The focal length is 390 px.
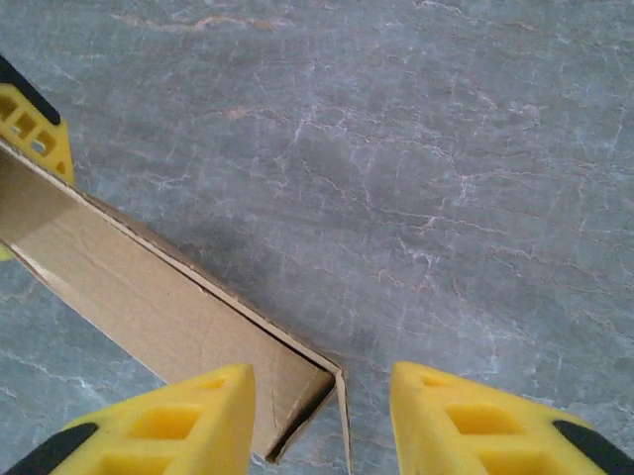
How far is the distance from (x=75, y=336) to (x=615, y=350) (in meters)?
0.40

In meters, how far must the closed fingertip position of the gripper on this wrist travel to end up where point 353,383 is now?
0.20

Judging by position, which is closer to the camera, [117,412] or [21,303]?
[117,412]

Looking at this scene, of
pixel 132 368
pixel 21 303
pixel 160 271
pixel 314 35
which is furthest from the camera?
pixel 314 35

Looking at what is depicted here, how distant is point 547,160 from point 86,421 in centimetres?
34.4

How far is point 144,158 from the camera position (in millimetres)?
346

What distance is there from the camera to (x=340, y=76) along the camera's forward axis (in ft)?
1.15

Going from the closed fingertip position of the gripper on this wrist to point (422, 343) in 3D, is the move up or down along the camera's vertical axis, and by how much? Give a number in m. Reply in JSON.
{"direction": "down", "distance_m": 0.045}

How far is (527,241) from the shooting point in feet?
0.97

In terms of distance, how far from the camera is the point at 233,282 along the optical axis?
30.7 centimetres

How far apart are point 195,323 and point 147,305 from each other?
0.075 ft

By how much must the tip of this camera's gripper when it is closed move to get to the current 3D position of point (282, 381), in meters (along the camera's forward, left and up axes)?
(0.052, 0.015, -0.020)

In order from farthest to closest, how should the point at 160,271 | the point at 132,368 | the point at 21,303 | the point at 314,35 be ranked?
the point at 314,35, the point at 21,303, the point at 132,368, the point at 160,271

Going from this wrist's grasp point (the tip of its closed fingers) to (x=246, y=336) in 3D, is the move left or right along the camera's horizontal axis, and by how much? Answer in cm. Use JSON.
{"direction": "left", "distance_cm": 3.0}

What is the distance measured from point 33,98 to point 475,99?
12.34 inches

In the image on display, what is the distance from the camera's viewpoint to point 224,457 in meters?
0.07

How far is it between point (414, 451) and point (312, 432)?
0.22m

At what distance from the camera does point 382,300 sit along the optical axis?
29.3cm

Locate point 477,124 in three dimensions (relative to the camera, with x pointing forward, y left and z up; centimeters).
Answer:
(32.5, -13.2, 9.3)

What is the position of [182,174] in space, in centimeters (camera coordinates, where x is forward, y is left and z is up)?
(33.8, 12.1, 5.2)

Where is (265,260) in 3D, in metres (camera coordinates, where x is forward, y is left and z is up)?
(0.310, 0.044, -0.021)

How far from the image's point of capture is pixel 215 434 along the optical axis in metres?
0.06

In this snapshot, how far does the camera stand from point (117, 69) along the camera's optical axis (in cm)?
37.6

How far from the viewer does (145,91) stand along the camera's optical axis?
1.201 ft

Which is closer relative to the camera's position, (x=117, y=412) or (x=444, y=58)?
(x=117, y=412)

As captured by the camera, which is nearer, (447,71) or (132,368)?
(132,368)

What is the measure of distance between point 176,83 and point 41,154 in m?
0.19
